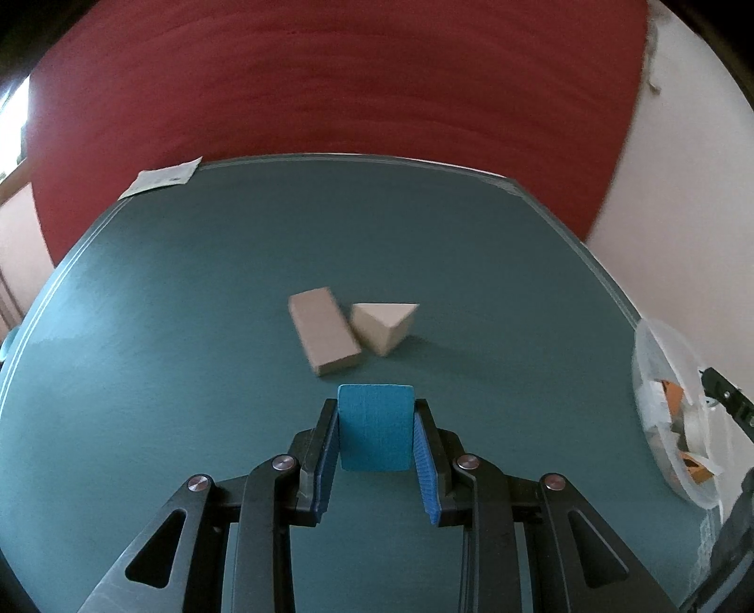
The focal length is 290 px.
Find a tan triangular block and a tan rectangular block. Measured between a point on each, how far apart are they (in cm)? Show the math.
Tan triangular block: at (387, 326), depth ≈ 15.9 cm
Tan rectangular block: at (324, 336), depth ≈ 16.9 cm
Difference across the image ≈ 3.7 cm
Depth difference = 16.9 - 15.9 = 1.0 cm
Total distance = sqrt(difference across the image^2 + depth difference^2) = sqrt(3.7^2 + 1.0^2) = 3.8 cm
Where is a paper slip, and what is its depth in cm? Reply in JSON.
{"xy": [163, 182], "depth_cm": 33.0}
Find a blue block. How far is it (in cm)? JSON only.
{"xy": [375, 427], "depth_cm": 10.5}
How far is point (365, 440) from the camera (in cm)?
10.5
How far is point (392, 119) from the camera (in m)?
0.456
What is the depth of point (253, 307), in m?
0.195
